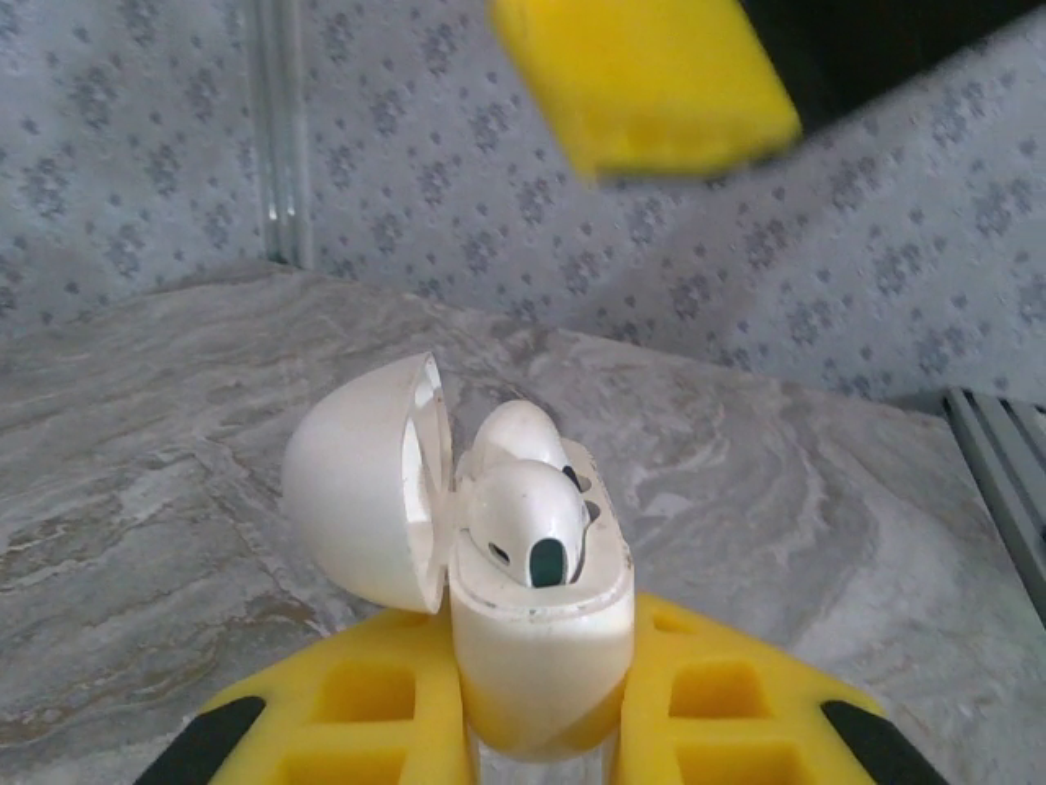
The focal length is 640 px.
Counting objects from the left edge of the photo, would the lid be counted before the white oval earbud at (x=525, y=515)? yes
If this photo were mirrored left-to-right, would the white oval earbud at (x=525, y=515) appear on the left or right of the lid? left
